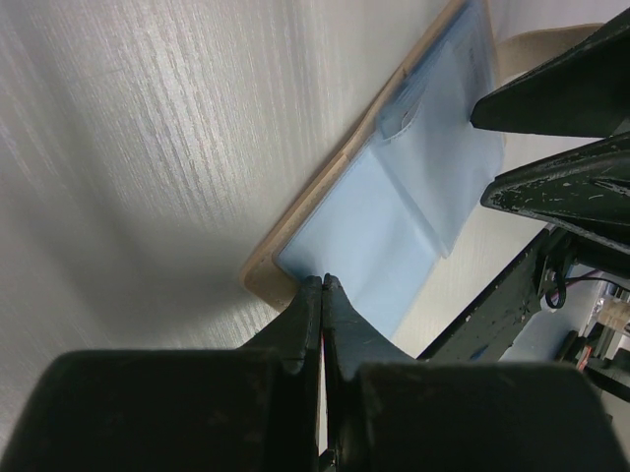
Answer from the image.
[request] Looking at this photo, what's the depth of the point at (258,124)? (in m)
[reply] About 0.11 m
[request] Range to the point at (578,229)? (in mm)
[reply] About 143 mm
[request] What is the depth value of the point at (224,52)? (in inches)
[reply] About 4 in
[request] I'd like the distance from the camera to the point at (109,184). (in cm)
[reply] About 9 cm
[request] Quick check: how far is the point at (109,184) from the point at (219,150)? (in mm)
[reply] About 30 mm
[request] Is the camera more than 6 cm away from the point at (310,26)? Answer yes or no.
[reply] Yes
